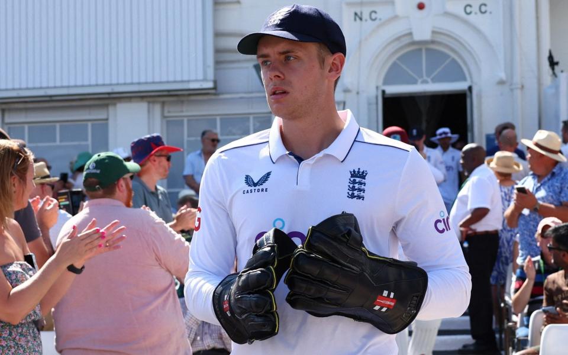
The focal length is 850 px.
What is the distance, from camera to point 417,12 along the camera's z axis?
12.6 m

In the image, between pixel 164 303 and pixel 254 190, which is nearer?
pixel 254 190

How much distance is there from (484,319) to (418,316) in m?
5.79

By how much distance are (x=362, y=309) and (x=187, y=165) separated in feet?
29.3

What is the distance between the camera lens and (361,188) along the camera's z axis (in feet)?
8.52

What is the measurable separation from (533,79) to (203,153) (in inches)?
196

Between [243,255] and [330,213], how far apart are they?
316 millimetres

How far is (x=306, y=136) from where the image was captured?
9.20ft

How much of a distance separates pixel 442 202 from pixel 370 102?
1020cm

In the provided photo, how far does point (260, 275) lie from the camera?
7.84 feet

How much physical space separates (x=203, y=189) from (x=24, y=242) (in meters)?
1.65

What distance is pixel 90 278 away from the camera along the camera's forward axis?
439cm

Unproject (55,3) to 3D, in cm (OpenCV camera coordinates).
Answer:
(-368, -281, 1370)

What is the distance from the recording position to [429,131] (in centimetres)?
1437

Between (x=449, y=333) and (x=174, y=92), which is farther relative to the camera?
(x=174, y=92)

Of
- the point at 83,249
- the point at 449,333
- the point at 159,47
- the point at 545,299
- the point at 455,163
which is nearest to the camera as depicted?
the point at 83,249

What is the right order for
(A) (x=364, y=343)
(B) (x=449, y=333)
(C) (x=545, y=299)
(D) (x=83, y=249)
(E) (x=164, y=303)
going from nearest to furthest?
(A) (x=364, y=343) < (D) (x=83, y=249) < (E) (x=164, y=303) < (C) (x=545, y=299) < (B) (x=449, y=333)

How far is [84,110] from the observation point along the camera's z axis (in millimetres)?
14023

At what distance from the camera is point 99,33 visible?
1345cm

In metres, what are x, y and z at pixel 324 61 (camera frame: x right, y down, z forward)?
(0.13, -0.38, 2.75)

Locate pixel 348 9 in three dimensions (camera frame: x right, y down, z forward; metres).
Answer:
(0.96, -2.52, 12.70)

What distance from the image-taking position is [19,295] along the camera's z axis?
12.1 ft

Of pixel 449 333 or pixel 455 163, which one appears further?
pixel 455 163
